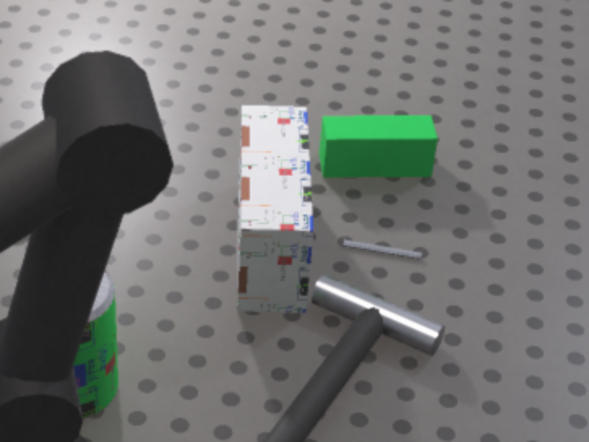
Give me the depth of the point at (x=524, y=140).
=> 51.4 inches.
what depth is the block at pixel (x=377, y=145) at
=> 48.1 inches.
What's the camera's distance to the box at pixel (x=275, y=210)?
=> 41.7 inches.
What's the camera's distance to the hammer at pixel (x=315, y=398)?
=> 39.5 inches.
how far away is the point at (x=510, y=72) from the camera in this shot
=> 54.9 inches.
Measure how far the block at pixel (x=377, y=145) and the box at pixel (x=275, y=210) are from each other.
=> 7.7 inches.
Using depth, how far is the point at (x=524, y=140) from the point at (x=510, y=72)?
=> 4.6 inches.
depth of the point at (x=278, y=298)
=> 43.0 inches.
